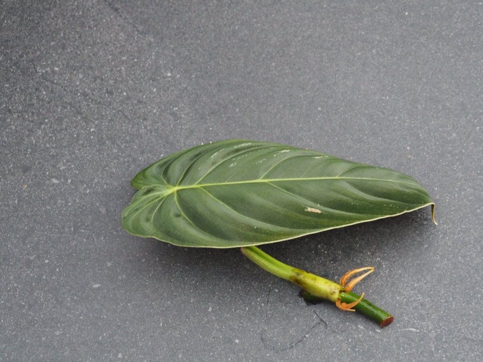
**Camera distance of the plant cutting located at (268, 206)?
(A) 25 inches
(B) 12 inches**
A

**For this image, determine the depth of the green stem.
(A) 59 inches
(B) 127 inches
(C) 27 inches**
C

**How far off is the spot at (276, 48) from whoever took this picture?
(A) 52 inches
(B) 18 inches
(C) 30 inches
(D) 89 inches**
C

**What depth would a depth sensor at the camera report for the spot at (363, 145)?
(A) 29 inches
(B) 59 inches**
A

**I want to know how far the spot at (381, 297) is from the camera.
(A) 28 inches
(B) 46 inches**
A

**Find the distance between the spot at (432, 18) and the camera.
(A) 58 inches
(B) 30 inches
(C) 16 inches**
B

